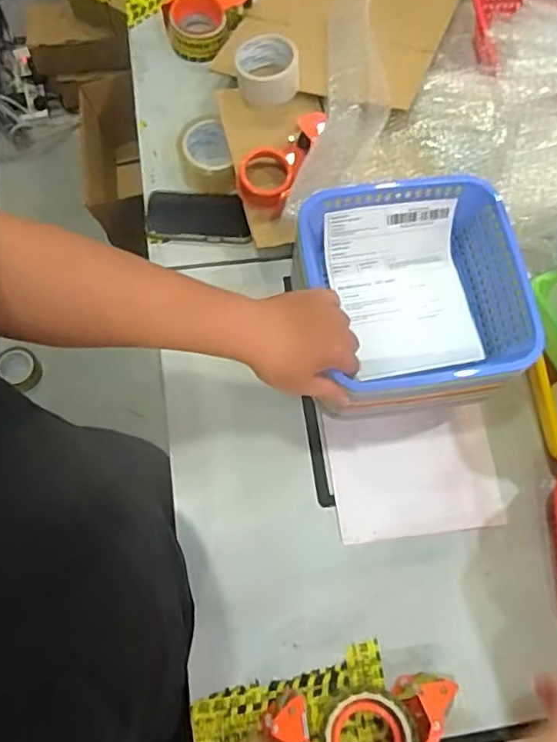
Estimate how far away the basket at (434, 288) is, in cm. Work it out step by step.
Endpoints: (300, 285), (530, 285)
Physical size: about 25.1 cm
Size in the image = 530 - 300 = 230 px
Focal length: about 610 px
Depth = focal length * physical size / size in the image = 610 * 25.1 / 230 = 66.6 cm
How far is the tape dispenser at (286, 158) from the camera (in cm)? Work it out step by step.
Endpoints: (323, 112), (270, 216)
Physical size: about 15.9 cm
Size in the image = sqrt((323 - 270)^2 + (216 - 112)^2) = 117 px
Depth = focal length * physical size / size in the image = 610 * 15.9 / 117 = 82.9 cm
